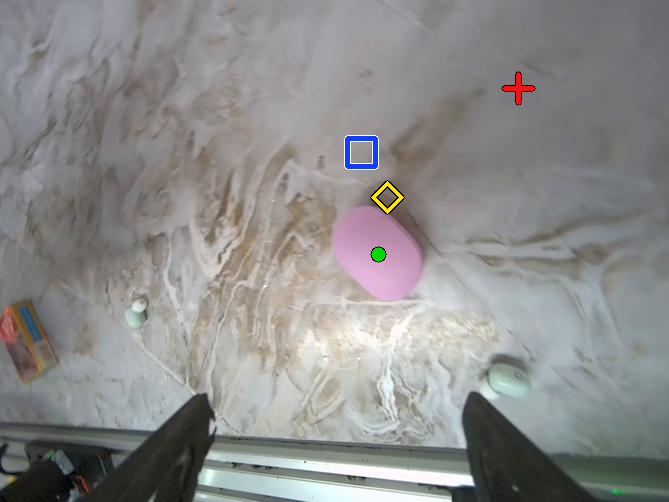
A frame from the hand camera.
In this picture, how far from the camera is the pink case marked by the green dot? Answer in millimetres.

167 mm

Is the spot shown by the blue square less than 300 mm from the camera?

yes

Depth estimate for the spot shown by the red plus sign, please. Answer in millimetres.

150 mm

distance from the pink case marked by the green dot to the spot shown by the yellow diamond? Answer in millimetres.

40 mm

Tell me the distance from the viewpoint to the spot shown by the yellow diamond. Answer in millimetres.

185 mm

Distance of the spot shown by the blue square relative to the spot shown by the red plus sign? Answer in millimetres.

92 mm

